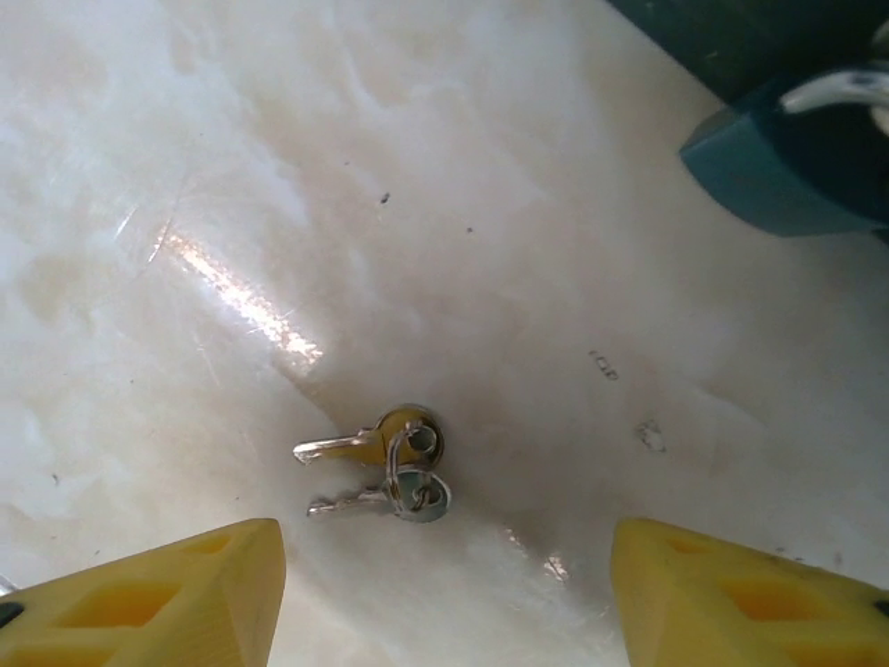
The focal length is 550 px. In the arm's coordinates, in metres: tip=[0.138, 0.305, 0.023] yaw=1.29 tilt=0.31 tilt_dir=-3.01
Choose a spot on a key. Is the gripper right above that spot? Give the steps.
Key: at (366, 448)
Going straight down, the gripper lands at: (457, 503)
Offset right in the image ≈ -0.018 m
Offset up in the image ≈ 0.011 m
Image right, in the arm's axes = (cos(yaw), sin(yaw)) = (cos(1.29), sin(1.29)) = (0.277, 0.961)
Image up, in the arm's axes = (-sin(yaw), cos(yaw)) = (-0.961, 0.277)
Move = offset right * image right + offset up * image up = -0.018 * (0.277, 0.961) + 0.011 * (-0.961, 0.277) = (-0.016, -0.014) m
New position = tip + move = (0.138, 0.305) + (-0.016, -0.014) = (0.122, 0.291) m
Length of the move = sqrt((-0.016)^2 + (-0.014)^2) = 0.021 m
Lined up (within 0.02 m)? 0.021 >= 0.02, so no
